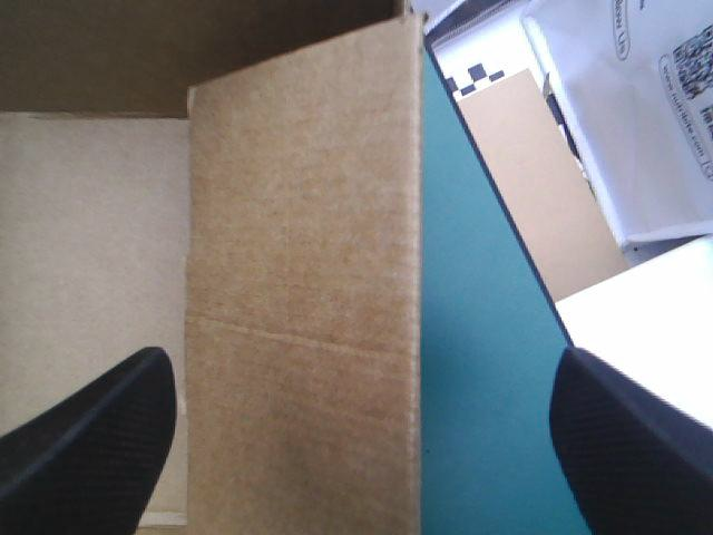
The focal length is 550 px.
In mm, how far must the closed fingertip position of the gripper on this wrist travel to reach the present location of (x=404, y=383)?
15

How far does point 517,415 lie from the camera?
240 mm

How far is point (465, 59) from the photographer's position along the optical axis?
483 mm

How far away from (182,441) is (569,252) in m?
0.319

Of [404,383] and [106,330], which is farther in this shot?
[106,330]

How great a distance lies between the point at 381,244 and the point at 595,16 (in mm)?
332

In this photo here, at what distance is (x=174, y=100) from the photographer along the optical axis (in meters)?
0.243

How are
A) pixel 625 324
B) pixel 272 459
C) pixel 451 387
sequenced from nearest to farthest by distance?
pixel 272 459 < pixel 451 387 < pixel 625 324

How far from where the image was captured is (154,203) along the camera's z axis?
0.256m

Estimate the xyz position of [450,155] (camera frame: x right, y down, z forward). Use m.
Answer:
(0.043, -0.039, 0.248)

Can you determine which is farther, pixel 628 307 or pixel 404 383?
pixel 628 307

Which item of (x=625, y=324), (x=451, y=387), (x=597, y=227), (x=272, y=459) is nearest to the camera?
(x=272, y=459)

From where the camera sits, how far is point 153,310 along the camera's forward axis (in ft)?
0.827

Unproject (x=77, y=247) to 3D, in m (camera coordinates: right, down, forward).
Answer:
(-0.129, 0.003, 0.256)

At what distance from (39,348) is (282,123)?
172 mm

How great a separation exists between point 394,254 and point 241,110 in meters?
0.079

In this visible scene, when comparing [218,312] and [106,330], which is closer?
[218,312]

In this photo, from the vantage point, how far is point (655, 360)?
1.064 ft

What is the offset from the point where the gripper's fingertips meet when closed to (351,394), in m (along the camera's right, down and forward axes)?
(-0.002, 0.008, 0.022)

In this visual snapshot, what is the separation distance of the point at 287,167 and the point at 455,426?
0.144m

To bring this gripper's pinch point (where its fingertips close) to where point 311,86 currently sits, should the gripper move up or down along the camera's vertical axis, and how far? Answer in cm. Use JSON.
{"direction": "up", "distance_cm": 7.6}

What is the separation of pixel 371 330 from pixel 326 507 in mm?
52

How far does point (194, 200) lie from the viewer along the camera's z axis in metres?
0.199

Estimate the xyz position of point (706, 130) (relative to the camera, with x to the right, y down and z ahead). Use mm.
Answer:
(196, -62, 310)

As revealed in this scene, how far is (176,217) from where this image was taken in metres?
0.255

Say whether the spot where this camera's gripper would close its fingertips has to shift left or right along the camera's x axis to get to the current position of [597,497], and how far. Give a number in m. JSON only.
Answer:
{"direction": "right", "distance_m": 0.043}

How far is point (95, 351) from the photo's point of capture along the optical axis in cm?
25.2
